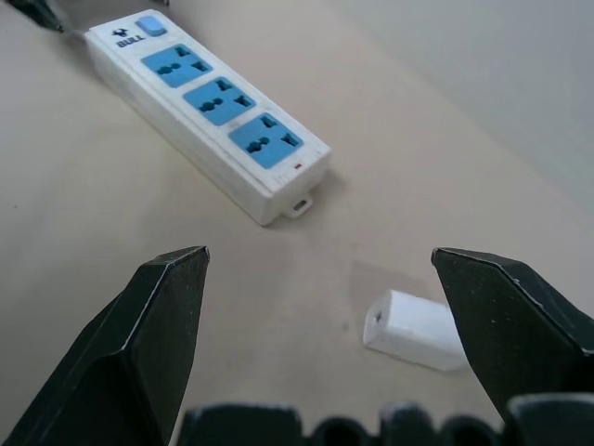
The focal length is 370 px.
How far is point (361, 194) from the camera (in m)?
0.259
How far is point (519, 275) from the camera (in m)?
0.072
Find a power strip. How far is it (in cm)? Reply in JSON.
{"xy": [236, 135], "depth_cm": 21.8}
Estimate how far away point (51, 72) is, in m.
0.254
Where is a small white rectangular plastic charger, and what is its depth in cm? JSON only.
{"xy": [409, 327], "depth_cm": 18.1}
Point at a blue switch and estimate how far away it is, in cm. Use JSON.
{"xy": [149, 23], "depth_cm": 24.7}
